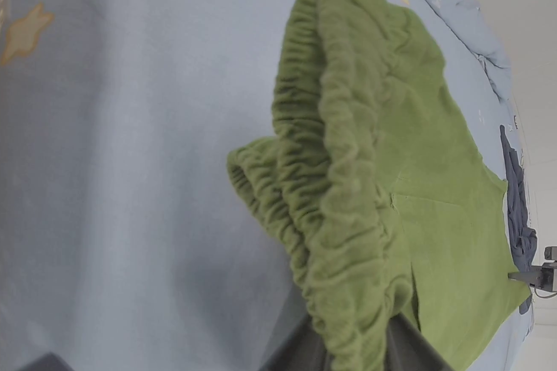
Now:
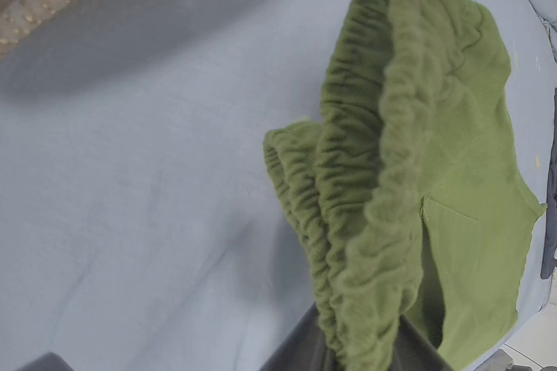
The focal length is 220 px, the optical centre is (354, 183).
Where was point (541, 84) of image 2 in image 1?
[487, 137]
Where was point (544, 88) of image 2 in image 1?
[490, 139]
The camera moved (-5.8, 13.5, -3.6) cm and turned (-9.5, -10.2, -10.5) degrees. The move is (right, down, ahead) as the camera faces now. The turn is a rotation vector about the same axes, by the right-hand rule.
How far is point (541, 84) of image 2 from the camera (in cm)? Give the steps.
In image 1: (487, 137)
Lens distortion: too large to triangulate
Estimated depth ≈ 41.2 cm
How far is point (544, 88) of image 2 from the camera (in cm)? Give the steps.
In image 1: (490, 139)
Lens distortion: too large to triangulate
Estimated depth ≈ 42.9 cm
